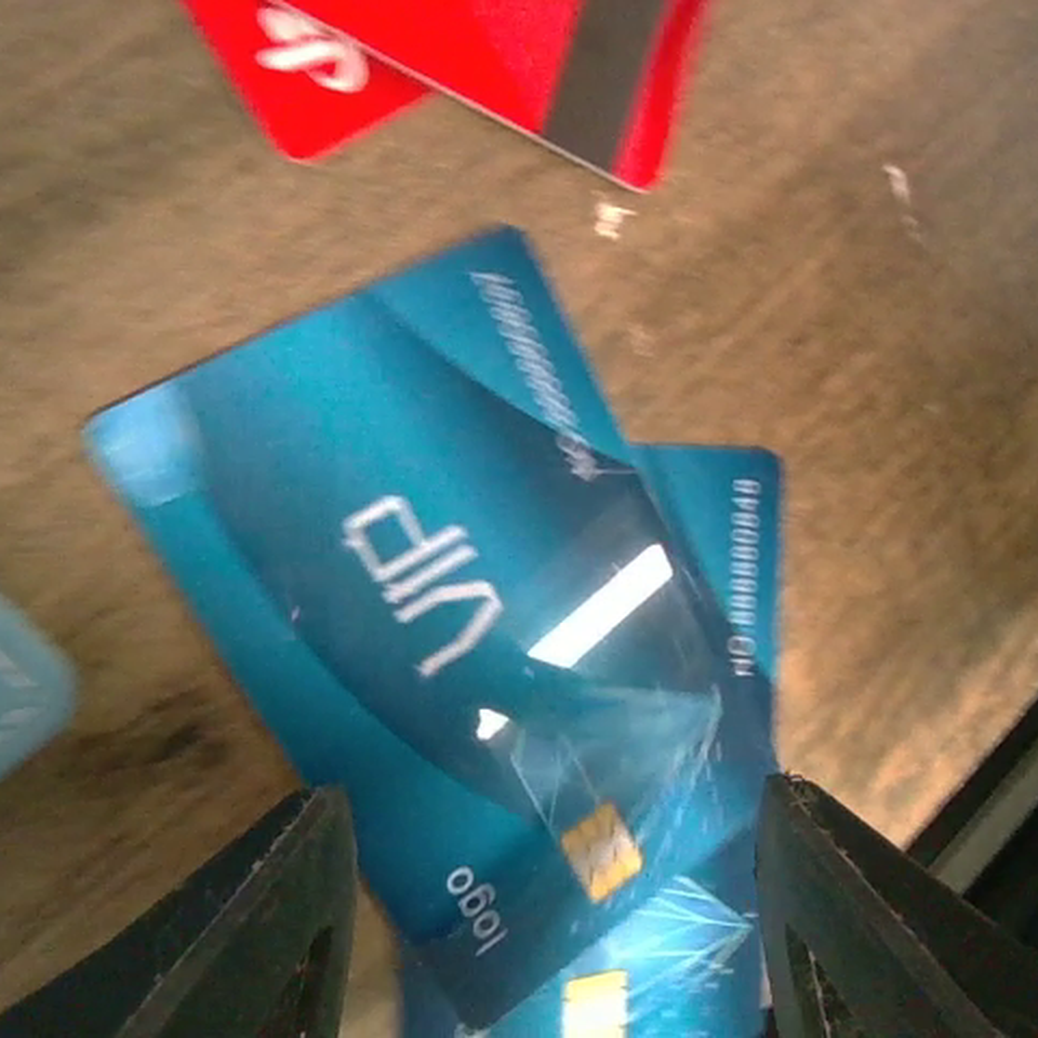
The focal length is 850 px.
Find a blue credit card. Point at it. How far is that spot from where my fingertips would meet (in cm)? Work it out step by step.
Where the fingertips would meet: at (557, 835), depth ≈ 9.5 cm
Blue credit card: at (392, 496), depth ≈ 9.7 cm
Forward = object depth - fingertip depth = 9.7 - 9.5 = 0.2 cm
Right of the fingertips ≈ -1.9 cm
Down from the fingertips ≈ -3.8 cm
Total distance = √(forward² + right² + down²) = √(0.2² + (-1.9)² + (-3.8)²) = 4.3 cm
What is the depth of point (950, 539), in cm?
13.2
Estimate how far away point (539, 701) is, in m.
0.10
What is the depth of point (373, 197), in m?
0.10
